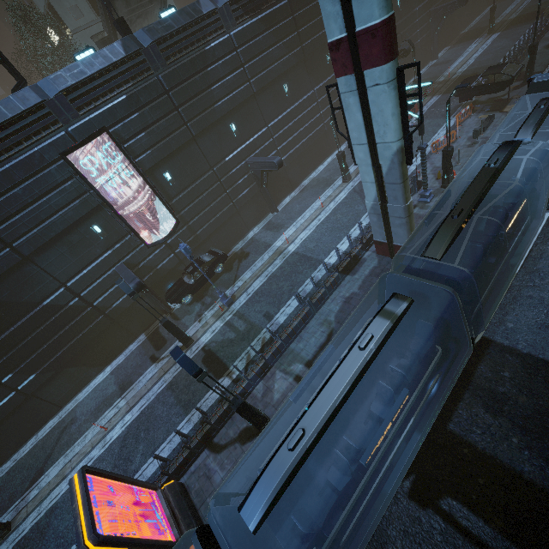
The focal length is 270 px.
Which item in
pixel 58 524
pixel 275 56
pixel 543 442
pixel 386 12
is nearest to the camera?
pixel 386 12

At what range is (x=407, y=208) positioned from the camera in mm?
12281

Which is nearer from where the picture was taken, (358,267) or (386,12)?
(386,12)

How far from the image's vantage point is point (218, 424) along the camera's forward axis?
484 inches

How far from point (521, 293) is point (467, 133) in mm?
14290

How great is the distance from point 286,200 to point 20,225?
18.2 metres

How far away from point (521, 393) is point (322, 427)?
8833mm

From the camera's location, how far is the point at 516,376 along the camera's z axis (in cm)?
1030

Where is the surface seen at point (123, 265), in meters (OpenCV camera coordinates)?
(-9.45, -0.56, 17.12)

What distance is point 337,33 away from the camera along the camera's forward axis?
8969 millimetres

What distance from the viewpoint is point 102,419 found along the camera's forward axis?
52.1 feet

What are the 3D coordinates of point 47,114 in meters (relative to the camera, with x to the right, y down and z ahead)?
(-11.57, -8.16, 14.00)

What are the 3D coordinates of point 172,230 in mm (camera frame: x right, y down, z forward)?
(-6671, -2899, 18016)

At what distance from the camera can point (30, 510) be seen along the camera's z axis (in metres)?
13.7

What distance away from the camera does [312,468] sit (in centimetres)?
728

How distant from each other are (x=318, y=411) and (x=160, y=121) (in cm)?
1821

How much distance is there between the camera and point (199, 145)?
18859 millimetres

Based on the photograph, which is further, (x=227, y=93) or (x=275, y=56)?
(x=275, y=56)

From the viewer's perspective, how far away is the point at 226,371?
47.8ft

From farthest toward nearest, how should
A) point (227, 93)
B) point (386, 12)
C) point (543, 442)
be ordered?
point (227, 93), point (543, 442), point (386, 12)

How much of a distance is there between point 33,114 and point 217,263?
39.9 feet

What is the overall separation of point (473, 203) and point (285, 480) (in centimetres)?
924

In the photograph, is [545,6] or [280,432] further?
[545,6]
